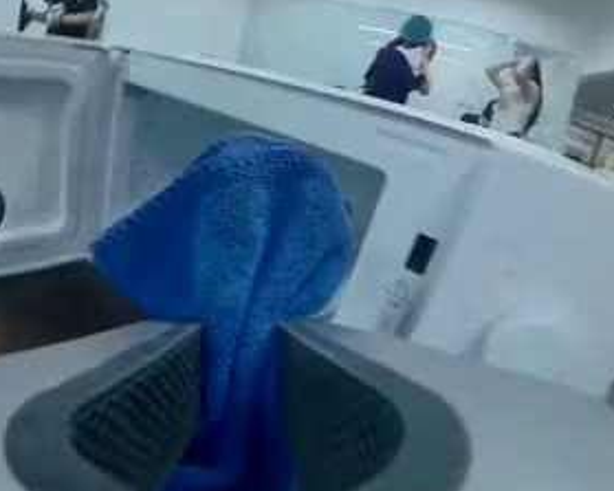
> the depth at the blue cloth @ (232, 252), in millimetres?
107 millimetres
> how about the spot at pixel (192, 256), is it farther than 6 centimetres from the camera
yes
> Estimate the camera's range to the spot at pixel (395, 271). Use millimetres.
203 millimetres
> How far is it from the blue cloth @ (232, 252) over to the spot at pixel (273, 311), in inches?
0.9 inches
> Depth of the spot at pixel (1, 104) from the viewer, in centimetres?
20.5 centimetres
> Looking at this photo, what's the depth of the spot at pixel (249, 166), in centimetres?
10.8 centimetres
